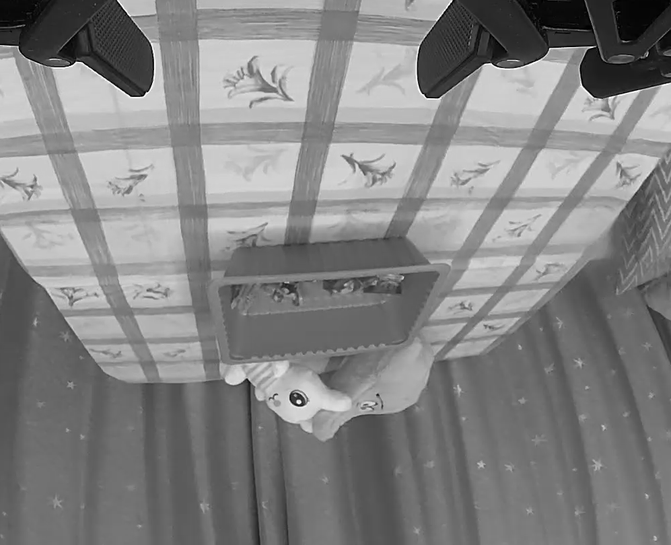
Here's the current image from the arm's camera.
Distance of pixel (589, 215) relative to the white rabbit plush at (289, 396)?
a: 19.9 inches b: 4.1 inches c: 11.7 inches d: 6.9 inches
a

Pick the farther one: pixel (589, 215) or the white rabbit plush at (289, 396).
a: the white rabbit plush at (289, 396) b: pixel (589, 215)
a

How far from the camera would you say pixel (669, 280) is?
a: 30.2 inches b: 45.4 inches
b

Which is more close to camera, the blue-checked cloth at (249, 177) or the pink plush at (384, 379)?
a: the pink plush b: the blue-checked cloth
b

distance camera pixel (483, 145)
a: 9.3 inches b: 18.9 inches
b

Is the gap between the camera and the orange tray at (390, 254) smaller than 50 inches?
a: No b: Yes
b

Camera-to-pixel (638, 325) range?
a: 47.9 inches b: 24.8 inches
a

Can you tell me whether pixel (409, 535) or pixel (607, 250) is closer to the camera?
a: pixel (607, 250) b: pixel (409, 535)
b

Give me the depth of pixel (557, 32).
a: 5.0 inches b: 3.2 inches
b

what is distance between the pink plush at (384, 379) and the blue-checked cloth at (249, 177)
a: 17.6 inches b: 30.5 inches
a

